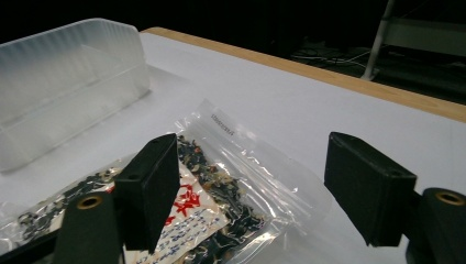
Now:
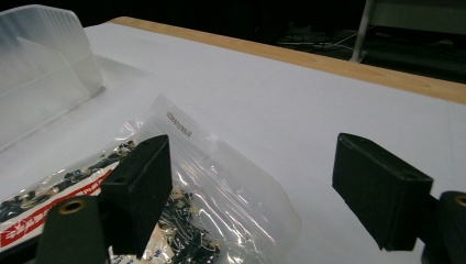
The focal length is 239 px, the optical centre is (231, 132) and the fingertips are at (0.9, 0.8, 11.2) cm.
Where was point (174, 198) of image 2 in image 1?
[225, 182]
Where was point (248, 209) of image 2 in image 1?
[286, 192]
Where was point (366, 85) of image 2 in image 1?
[380, 102]
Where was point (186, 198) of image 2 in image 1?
[234, 182]
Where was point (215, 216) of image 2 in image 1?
[259, 196]
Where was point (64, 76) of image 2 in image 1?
[122, 80]
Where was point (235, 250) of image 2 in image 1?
[277, 221]
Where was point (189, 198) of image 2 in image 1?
[237, 182]
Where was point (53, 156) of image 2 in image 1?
[114, 145]
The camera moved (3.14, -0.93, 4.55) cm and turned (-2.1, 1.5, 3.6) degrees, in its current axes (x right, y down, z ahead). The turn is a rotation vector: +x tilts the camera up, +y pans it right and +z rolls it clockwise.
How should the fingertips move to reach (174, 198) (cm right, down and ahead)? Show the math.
Same point in image 1: (225, 182)
Lens distortion: small
Corrected for the turn = (225, 182) rotated by (2.1, -1.5, -3.6) degrees = (222, 173)
Parallax in x = 222 - 174 = 48 px
Pixels from centre = 222 - 231 = -9 px
Depth = (focal length × move right - pixels from centre × move ahead) / parallax = (239 × 3.14 - (-9) × 4.55) / 48 = (750.46 - (-40.95)) / 48 = 791.41 / 48 = 16.5 cm
Right of the camera = (x - centre x) × depth / focal length = (174 - 231) × 16.5 / 239 = -3.9 cm
Down from the camera = (y - centre y) × depth / focal length = (198 - 132) × 16.5 / 239 = 4.6 cm
Offset = (right, down, depth) - fingertips = (-3.9, 4.6, 16.5) - (0.9, 0.8, 11.2) = (-4.8, 3.8, 5.3) cm
If I closed now, would that point be between the fingertips? no
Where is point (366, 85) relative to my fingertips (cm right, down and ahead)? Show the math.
Same point in image 1: (380, 102)
Lens distortion: small
Corrected for the turn = (380, 102) rotated by (2.1, -1.5, -3.6) degrees = (370, 85)
Parallax in x = 370 - 366 = 4 px, too small to triangulate
Depth by eye ≈ 26.8 cm
Right of the camera = (x - centre x) × depth / focal length = (366 - 231) × 26.8 / 239 = 15.1 cm
Down from the camera = (y - centre y) × depth / focal length = (85 - 132) × 26.8 / 239 = -5.3 cm
Offset = (right, down, depth) - fingertips = (15.1, -5.3, 26.8) - (0.9, 0.8, 11.2) = (14.2, -6.1, 15.6) cm
If I closed now, would that point be between the fingertips? no
